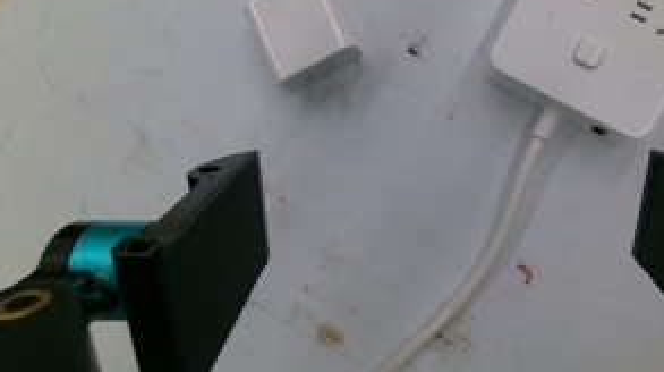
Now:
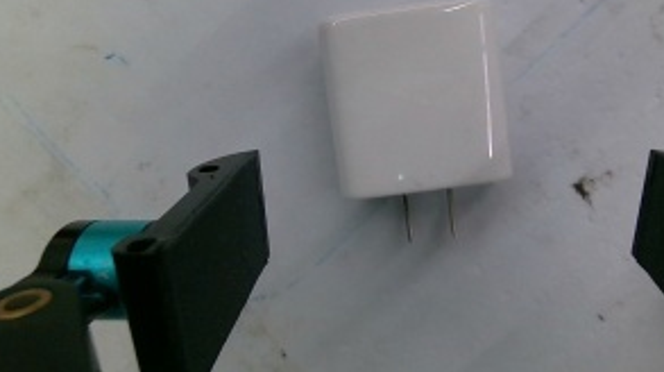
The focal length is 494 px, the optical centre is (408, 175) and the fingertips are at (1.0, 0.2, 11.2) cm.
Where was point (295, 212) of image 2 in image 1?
[267, 117]
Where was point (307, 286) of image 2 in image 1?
[285, 156]
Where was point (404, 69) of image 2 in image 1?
[286, 12]
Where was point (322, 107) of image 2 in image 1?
[265, 58]
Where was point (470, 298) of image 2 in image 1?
[374, 131]
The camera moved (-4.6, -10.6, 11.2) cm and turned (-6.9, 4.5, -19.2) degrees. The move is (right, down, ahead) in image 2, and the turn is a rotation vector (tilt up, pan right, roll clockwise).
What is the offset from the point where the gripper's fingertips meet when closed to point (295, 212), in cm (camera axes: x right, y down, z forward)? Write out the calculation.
Same point in image 1: (267, 117)
Lens distortion: small
With the camera's turn undone = (267, 117) rotated by (6.9, -4.5, 19.2) degrees = (259, 2)
Disparity in y = 2 - 212 = -210 px
Pixels from centre = 2 - 175 = -173 px
Depth = (focal length * move down - pixels from centre * move ahead) / disparity = (494 * (-10.6) - (-173) * 11.2) / (-210) = (-5236.4 - (-1937.6)) / (-210) = -3298.8 / (-210) = 15.7 cm
Right of the camera = (x - centre x) * depth / focal length = (295 - 408) * 15.7 / 494 = -3.6 cm
Down from the camera = (y - centre y) * depth / focal length = (212 - 175) * 15.7 / 494 = 1.2 cm
From the fingertips = (right, down, depth) - fingertips = (-3.6, 1.2, 15.7) - (1.0, 0.2, 11.2) = (-4.6, 1.0, 4.5) cm
Would closing now pinch that exact spot? no
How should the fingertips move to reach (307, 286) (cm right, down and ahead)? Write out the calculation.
Same point in image 1: (285, 156)
Lens distortion: small
With the camera's turn undone = (285, 156) rotated by (6.9, -4.5, 19.2) degrees = (265, 48)
Disparity in y = 48 - 286 = -238 px
Pixels from centre = 48 - 175 = -127 px
Depth = (focal length * move down - pixels from centre * move ahead) / disparity = (494 * (-10.6) - (-127) * 11.2) / (-238) = (-5236.4 - (-1422.4)) / (-238) = -3814 / (-238) = 16.0 cm
Right of the camera = (x - centre x) * depth / focal length = (307 - 408) * 16.0 / 494 = -3.3 cm
Down from the camera = (y - centre y) * depth / focal length = (286 - 175) * 16.0 / 494 = 3.6 cm
From the fingertips = (right, down, depth) - fingertips = (-3.3, 3.6, 16.0) - (1.0, 0.2, 11.2) = (-4.3, 3.4, 4.8) cm
Would closing now pinch that exact spot? no
